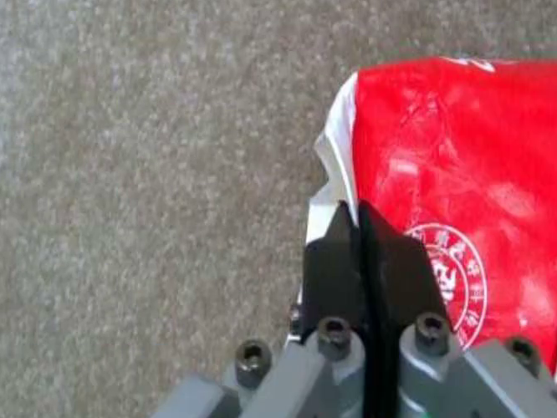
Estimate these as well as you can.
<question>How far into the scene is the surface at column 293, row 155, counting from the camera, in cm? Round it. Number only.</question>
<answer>18</answer>
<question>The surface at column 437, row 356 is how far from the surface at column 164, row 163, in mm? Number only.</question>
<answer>162</answer>
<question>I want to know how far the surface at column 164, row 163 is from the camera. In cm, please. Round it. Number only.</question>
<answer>21</answer>
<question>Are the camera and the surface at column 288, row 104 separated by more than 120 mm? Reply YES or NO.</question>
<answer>YES.</answer>
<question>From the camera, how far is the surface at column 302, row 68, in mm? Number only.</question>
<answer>189</answer>
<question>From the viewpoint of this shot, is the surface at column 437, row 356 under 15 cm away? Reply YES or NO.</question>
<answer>YES.</answer>
